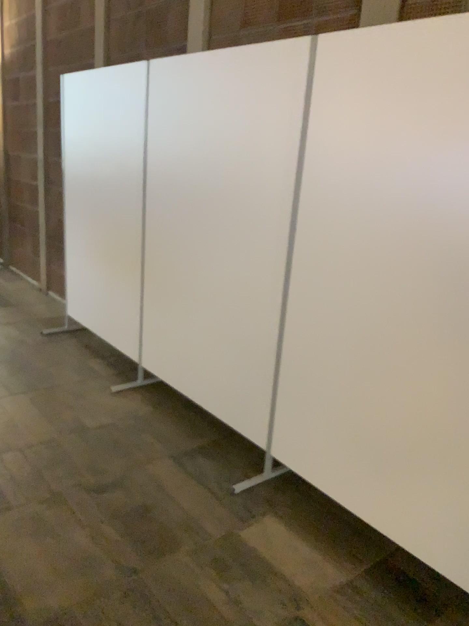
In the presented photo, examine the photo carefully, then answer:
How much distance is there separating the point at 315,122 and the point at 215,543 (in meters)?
1.69

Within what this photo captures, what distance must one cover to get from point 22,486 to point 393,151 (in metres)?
2.06

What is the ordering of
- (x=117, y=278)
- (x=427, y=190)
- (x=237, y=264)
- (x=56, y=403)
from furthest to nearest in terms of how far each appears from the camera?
(x=117, y=278) → (x=56, y=403) → (x=237, y=264) → (x=427, y=190)

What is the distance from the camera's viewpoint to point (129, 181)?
127 inches

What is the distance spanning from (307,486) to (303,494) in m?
0.04

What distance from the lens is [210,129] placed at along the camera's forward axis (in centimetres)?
255

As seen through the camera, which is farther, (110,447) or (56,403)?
(56,403)

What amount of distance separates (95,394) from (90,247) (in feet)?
3.72

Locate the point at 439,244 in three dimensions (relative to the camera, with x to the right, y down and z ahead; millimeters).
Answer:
(656, -214, 1692)

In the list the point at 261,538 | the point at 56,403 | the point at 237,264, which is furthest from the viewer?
the point at 56,403

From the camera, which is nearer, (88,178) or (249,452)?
(249,452)

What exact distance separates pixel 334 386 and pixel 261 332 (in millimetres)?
467

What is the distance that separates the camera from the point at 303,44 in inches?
80.4

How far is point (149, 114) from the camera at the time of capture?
293 cm

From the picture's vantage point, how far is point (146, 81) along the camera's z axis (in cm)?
290

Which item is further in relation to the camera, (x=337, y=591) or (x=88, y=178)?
(x=88, y=178)

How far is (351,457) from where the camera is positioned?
2.10m

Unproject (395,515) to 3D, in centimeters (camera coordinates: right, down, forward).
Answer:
(59, 76, 196)

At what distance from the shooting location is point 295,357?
2285 millimetres

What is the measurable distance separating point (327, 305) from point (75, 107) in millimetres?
2562

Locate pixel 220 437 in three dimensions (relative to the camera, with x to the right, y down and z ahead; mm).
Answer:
(-85, 689, 2871)

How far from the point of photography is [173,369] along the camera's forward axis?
3100 millimetres

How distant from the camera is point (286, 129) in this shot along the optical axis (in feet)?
7.09
